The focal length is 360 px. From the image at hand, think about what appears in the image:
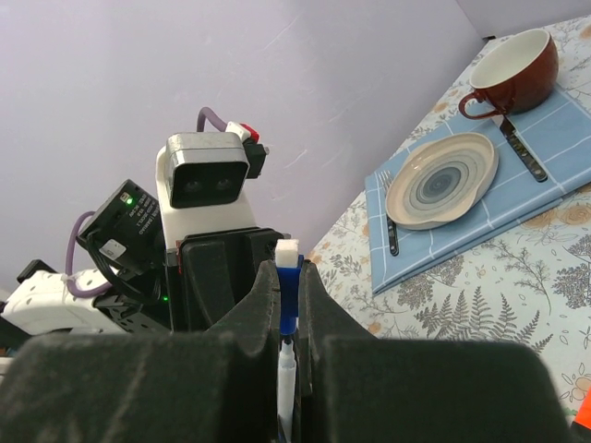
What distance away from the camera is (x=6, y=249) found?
64.6 centimetres

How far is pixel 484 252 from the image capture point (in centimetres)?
44.7

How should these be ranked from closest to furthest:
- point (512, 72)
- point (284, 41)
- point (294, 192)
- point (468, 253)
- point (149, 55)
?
point (468, 253), point (512, 72), point (149, 55), point (284, 41), point (294, 192)

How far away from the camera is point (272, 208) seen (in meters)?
0.764

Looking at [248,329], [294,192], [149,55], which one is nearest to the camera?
[248,329]

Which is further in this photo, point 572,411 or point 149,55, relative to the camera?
point 149,55

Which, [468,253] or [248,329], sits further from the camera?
[468,253]

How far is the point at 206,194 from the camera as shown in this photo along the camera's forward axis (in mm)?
211

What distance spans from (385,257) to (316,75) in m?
0.388

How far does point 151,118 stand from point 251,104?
18.5 cm

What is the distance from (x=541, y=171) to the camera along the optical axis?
1.470 ft

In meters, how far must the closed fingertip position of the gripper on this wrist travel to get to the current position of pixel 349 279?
0.479

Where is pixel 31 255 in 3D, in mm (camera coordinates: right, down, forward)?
(-486, 55, 661)

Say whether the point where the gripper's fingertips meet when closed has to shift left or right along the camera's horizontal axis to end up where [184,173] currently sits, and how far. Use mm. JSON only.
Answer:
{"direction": "left", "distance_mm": 57}

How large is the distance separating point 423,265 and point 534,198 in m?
0.156

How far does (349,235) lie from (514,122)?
327 mm

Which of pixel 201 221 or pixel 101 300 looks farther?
pixel 101 300

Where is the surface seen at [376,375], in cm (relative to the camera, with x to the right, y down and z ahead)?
(0.7, 1.3, 3.2)

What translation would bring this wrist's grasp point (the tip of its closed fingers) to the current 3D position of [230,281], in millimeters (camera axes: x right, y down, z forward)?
(-35, 12, 51)

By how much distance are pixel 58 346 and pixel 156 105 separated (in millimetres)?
696

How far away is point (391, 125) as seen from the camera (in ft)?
2.586

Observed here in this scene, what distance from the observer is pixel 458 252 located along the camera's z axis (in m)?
0.472

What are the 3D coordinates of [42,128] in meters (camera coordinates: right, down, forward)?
(-0.433, -0.165, 0.612)

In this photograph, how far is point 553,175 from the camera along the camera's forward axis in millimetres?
436

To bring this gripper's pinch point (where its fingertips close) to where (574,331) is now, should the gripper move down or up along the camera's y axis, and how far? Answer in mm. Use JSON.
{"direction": "down", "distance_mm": 77}

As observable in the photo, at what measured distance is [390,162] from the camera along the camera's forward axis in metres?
0.718

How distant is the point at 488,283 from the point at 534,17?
0.558 m
